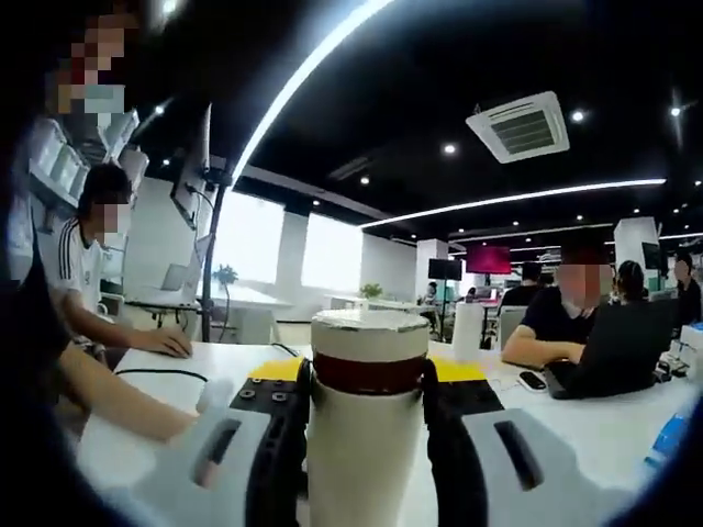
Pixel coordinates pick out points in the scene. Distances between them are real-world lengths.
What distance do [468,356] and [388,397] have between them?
685 millimetres

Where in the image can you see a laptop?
[621, 347]

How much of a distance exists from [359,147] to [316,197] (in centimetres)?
210.3

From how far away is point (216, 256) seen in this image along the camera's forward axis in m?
3.869

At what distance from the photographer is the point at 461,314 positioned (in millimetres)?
682

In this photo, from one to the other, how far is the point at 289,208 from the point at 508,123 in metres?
4.695

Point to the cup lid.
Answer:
(369,327)

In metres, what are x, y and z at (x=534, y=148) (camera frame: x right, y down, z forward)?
(1.962, -1.239, 1.930)

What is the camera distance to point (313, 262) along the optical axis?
537.1 cm

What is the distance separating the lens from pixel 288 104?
2281mm

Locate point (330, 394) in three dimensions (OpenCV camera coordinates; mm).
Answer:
(-16, 63, 91)

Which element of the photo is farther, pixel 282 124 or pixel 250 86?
pixel 282 124

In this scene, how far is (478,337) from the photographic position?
0.662 m

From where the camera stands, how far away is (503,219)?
15.637ft

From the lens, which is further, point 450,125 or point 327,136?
point 327,136

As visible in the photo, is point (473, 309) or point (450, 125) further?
point (450, 125)

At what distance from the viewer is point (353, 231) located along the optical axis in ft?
20.579

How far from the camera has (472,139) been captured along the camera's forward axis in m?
2.513

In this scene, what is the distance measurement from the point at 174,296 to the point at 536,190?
15.373 feet
